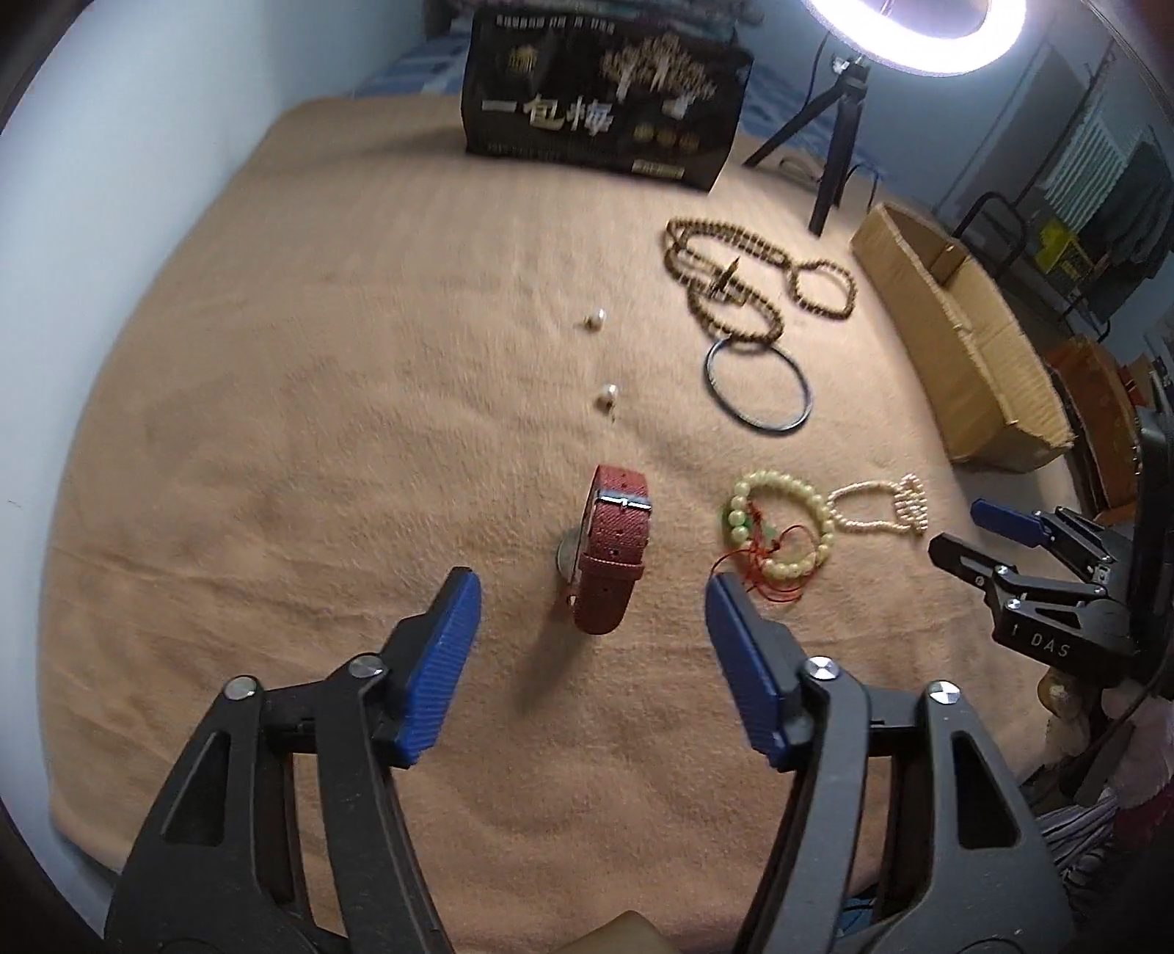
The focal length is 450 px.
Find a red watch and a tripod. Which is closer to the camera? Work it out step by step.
Red watch: pixel (601, 558), depth ≈ 14.3 cm
Tripod: pixel (833, 187), depth ≈ 34.2 cm
Compare the depths: 14.3 < 34.2
Closer to the camera: red watch
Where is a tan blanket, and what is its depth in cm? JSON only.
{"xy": [344, 398], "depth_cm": 20.3}
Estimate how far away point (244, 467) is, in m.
0.177
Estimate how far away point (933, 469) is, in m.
0.252
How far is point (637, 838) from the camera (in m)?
0.140
